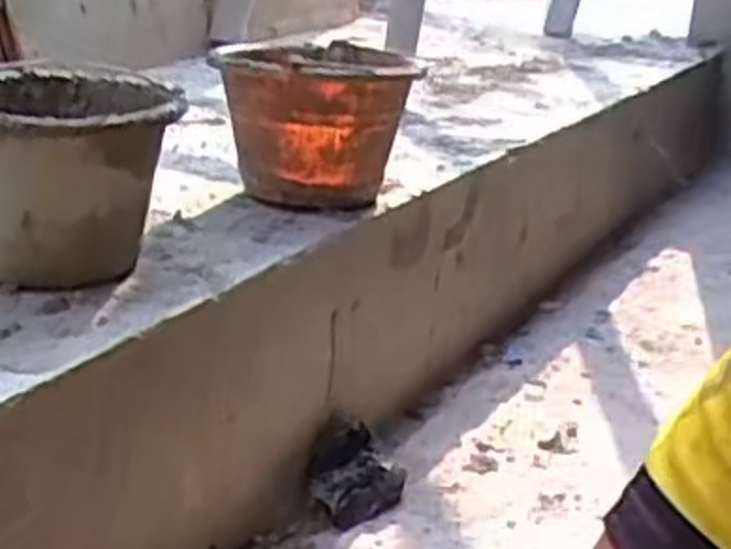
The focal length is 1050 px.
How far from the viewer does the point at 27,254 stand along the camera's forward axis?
3.091 ft

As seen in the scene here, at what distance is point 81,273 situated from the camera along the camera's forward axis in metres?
0.960

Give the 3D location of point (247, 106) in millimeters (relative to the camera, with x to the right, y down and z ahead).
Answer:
(-124, -175, 1093)

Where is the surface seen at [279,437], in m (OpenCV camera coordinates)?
(-0.088, 0.165, 1.067)

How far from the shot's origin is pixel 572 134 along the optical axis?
169.4 centimetres

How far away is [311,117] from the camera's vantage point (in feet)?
3.617

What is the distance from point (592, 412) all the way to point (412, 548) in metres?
0.385

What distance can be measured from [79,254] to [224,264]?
0.437 feet

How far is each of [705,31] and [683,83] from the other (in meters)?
0.325

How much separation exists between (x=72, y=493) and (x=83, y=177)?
26.0 centimetres

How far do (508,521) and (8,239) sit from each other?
0.577m

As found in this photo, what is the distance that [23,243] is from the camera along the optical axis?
0.934m

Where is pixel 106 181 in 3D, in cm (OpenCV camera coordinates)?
(-21.9, -7.9, 88.0)

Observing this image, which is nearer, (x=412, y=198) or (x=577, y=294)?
(x=412, y=198)

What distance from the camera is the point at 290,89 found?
1.080 m

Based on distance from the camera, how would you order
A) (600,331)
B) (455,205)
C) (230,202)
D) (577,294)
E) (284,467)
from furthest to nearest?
(577,294), (600,331), (455,205), (230,202), (284,467)

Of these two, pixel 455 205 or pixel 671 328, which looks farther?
pixel 671 328

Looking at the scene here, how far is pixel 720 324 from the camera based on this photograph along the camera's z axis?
165.1 cm

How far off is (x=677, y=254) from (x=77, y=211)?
48.99 inches

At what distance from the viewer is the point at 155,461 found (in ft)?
3.027

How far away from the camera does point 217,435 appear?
3.279ft

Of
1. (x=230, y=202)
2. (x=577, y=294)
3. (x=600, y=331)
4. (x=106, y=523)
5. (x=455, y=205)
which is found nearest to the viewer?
(x=106, y=523)

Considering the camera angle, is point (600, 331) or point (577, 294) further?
point (577, 294)
